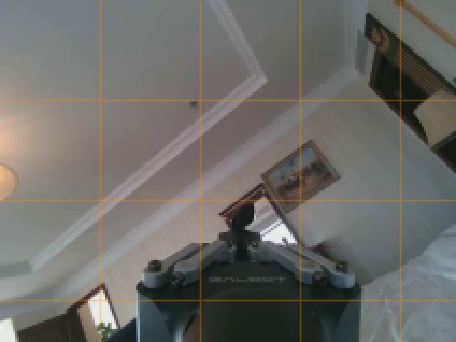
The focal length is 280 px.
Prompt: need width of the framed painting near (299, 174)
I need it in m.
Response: 0.81

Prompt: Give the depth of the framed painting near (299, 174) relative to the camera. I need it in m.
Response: 3.48

